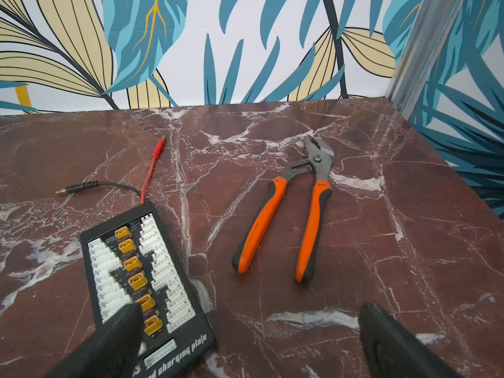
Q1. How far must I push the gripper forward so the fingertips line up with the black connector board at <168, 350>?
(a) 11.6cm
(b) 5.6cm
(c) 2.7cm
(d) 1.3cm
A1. (c)

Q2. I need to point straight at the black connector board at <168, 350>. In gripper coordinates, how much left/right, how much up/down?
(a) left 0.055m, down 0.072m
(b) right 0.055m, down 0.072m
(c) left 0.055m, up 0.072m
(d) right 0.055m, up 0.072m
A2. (a)

